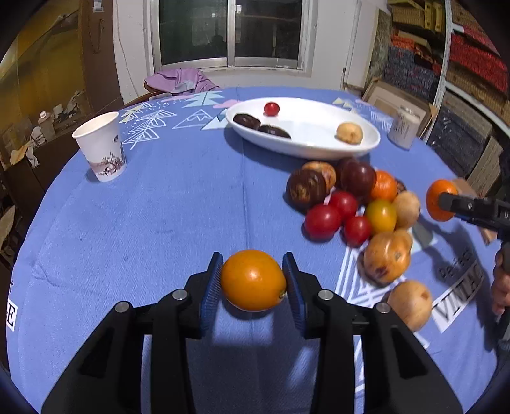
What width must the gripper clear to close on the smooth orange-yellow fruit @ (253, 279)? Measure in cm.
4 cm

So how far is the white oval dish @ (306, 143) from the smooth orange-yellow fruit @ (253, 279)? Measure in cm.
16 cm

How far is the purple cloth @ (182, 81) away from the paper cup @ (102, 146)? Measure in cm.
92 cm

For this photo, is the smooth orange-yellow fruit @ (253, 279) or the white oval dish @ (306, 143) closer to the camera?
the smooth orange-yellow fruit

